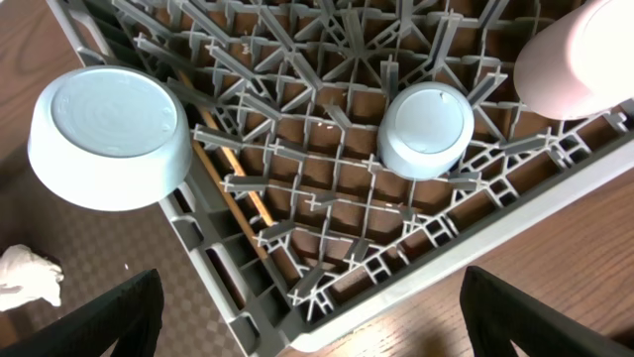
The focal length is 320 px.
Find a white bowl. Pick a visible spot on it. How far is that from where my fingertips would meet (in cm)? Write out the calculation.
Where the fingertips would meet: at (313, 295), depth ≈ 9.5 cm
White bowl: at (111, 145), depth ≈ 22.4 cm
Forward = object depth − fingertip depth = 22.4 − 9.5 = 12.9 cm
Right of the fingertips ≈ -14.2 cm
Down from the fingertips ≈ -5.7 cm
Total distance = √(forward² + right² + down²) = √(12.9² + (-14.2)² + (-5.7)²) = 20.0 cm
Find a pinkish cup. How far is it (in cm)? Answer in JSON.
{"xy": [573, 75], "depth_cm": 18.1}
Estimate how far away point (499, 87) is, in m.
0.29
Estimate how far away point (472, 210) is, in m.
0.30
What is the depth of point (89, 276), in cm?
40.6
